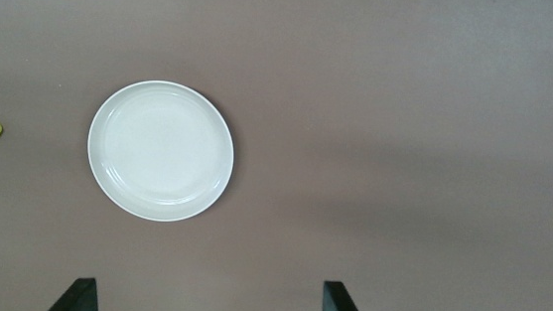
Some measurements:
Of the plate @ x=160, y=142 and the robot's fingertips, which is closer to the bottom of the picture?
the robot's fingertips

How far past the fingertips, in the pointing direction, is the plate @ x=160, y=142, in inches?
approximately 14.9 inches

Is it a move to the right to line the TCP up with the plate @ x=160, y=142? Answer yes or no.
no

